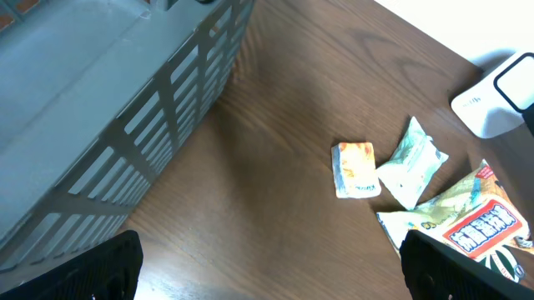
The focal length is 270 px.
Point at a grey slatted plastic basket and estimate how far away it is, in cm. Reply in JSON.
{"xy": [128, 154], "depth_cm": 15.2}
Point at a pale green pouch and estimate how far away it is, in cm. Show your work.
Pixel: (406, 172)
Edges: (391, 193), (430, 136)
Size in pixels = √((430 - 391)² + (193 - 136)²) = 69 px
True size ≈ 10.3 cm
Distance from the camera = focal length × true size / size in pixels = 270 × 10.3 / 69 = 40.3 cm
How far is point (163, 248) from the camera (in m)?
0.312
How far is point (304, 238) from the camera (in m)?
0.350
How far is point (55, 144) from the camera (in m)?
0.080
